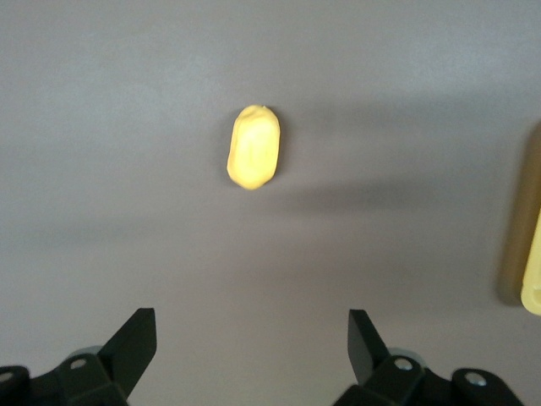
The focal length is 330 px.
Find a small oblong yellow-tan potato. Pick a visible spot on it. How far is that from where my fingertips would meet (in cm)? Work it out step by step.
Where the fingertips would meet: pixel (252, 330), depth ≈ 16.4 cm
Small oblong yellow-tan potato: pixel (252, 161), depth ≈ 35.4 cm
Ahead = object depth - fingertip depth = 35.4 - 16.4 = 19.0 cm
Right of the fingertips ≈ -1.2 cm
Down from the fingertips ≈ -11.1 cm
Distance = sqrt(ahead^2 + right^2 + down^2) = sqrt(19.0^2 + (-1.2)^2 + (-11.1)^2) = 22.0 cm
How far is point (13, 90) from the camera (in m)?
0.37
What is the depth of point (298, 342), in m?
0.48
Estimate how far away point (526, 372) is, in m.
0.49
